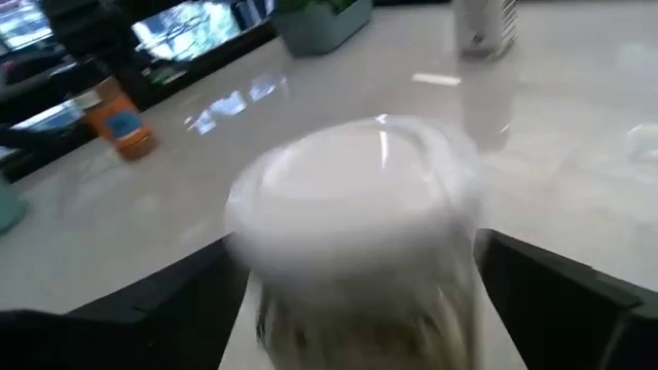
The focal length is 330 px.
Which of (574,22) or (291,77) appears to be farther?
(291,77)

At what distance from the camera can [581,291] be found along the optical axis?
0.07 m

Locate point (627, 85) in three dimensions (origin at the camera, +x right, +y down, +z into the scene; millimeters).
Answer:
(199, -68, 225)

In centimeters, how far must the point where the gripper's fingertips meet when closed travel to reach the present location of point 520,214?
10.8

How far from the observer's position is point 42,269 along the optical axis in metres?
0.27

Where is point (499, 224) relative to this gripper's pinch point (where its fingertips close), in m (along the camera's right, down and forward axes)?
(0.075, 0.002, 0.064)

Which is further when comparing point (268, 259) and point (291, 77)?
point (291, 77)

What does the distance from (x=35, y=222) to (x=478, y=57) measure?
1.554ft

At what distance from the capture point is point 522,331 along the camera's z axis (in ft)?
0.28

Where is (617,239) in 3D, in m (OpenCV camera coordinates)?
(0.127, 0.025, 0.149)

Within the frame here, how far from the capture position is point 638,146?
184 millimetres

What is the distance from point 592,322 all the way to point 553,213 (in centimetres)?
12.2

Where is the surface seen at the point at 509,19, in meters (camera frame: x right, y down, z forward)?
(0.150, -0.144, 0.285)

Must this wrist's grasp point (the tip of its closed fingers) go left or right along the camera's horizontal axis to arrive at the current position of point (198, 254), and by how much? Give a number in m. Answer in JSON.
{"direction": "left", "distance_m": 0.045}

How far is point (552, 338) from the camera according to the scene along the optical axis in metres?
0.07

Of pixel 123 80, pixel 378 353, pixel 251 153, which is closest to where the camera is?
pixel 378 353

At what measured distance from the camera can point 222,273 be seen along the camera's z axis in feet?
0.28

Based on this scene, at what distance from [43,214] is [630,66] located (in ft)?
1.81

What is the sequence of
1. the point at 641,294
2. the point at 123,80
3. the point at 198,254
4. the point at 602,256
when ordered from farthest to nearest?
the point at 123,80, the point at 602,256, the point at 198,254, the point at 641,294

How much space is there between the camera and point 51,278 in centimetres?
25.9

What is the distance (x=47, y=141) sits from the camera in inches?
17.71

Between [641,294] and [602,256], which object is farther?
[602,256]

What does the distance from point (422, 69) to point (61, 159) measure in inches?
20.03

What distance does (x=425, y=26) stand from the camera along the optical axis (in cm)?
42.8

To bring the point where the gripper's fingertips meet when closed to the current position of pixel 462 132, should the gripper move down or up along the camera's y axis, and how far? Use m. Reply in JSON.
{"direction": "up", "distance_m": 0.057}

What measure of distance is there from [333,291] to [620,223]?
0.14 metres
